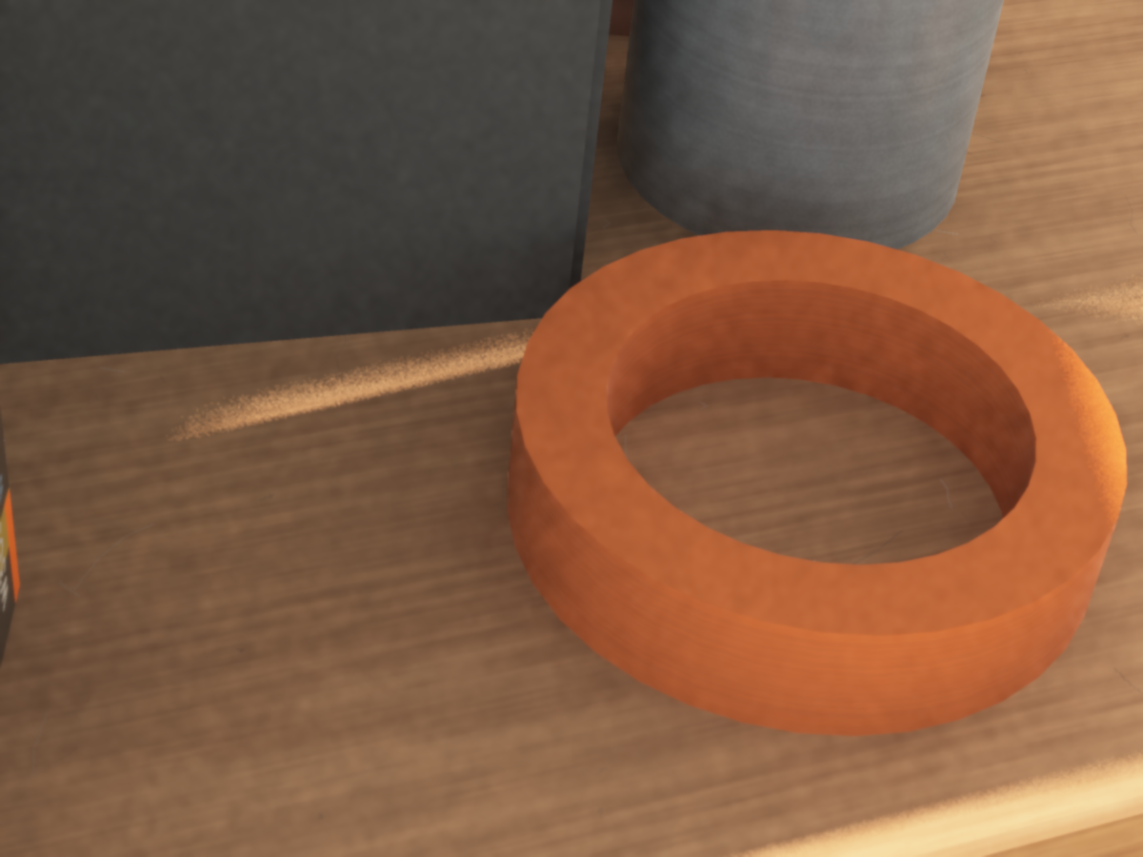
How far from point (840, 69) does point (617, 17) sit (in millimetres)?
102

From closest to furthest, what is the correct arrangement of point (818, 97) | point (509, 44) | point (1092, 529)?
point (1092, 529) < point (509, 44) < point (818, 97)

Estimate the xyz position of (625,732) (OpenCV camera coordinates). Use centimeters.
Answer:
(0.9, 5.0, 36.2)

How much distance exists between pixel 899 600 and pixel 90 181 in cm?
16.1

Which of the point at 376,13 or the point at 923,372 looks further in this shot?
the point at 923,372

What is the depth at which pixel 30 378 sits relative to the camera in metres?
0.415

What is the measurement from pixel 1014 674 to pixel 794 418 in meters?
0.076

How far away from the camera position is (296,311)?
0.426 m

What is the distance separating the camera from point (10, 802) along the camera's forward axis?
340 millimetres

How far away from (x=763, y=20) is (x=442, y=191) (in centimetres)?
7.2

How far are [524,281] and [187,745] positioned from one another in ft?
0.412

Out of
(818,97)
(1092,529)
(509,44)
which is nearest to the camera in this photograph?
(1092,529)

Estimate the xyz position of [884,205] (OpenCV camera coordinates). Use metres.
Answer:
(0.065, -0.046, 0.459)

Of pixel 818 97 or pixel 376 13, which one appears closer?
pixel 376 13

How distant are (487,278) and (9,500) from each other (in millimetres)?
112

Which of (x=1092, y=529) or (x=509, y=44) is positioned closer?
(x=1092, y=529)

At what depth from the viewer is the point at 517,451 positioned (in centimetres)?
38.4

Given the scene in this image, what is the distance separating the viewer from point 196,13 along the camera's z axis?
378 millimetres

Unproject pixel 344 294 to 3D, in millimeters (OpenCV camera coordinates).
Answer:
(-44, -26, 426)

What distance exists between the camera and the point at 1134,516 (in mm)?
413

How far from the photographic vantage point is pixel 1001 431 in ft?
1.337

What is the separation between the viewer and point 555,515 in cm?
36.9

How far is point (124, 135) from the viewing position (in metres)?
0.391
